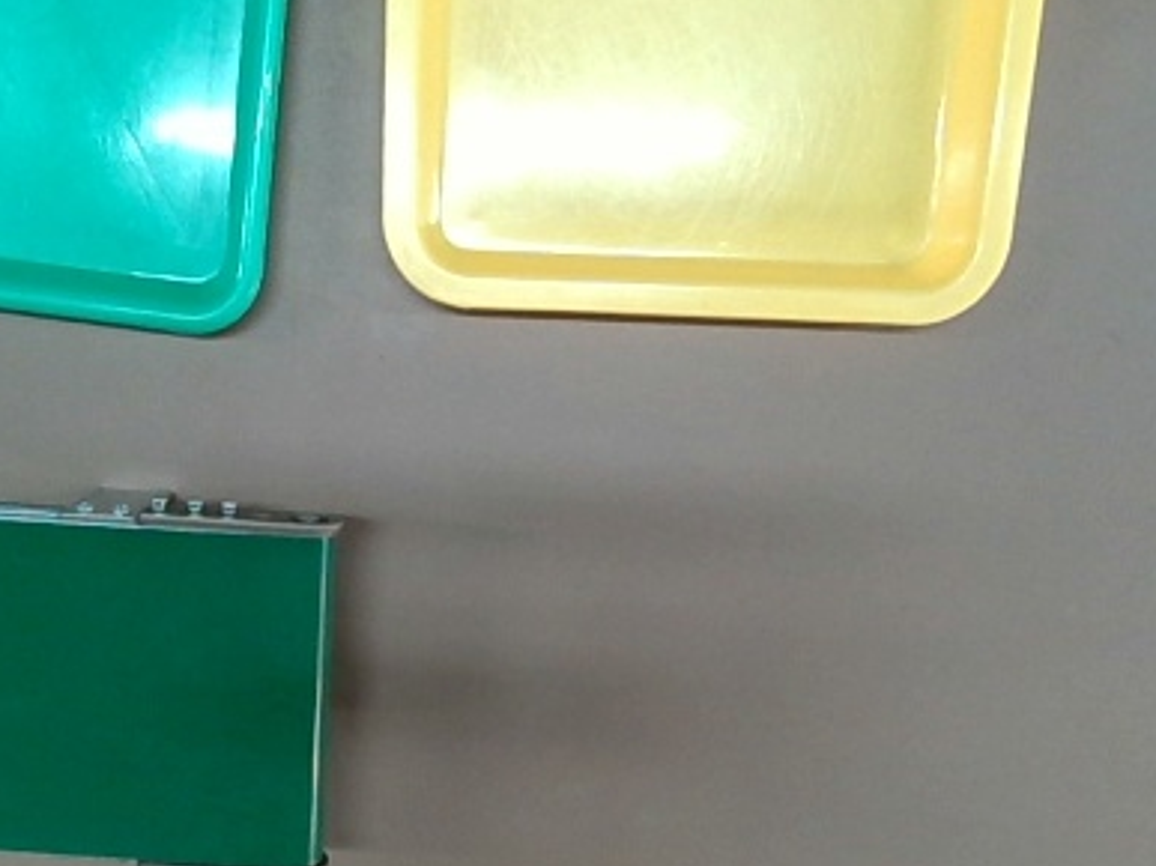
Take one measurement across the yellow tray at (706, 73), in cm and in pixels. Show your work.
Real span ~ 26.5 cm
Edge pixels: (389, 79), (1032, 79)
Span in the image = 1032 - 389 = 643 px
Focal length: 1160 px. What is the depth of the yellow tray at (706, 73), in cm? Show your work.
Distance from the camera = focal length * real span / span in the image = 1160 * 26.5 / 643 = 47.8 cm
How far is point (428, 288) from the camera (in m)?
0.499
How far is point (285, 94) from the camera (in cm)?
49.8
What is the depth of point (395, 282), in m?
0.515
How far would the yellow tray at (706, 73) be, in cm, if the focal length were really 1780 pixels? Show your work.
Distance from the camera = focal length * real span / span in the image = 1780 * 26.5 / 643 = 73.4 cm
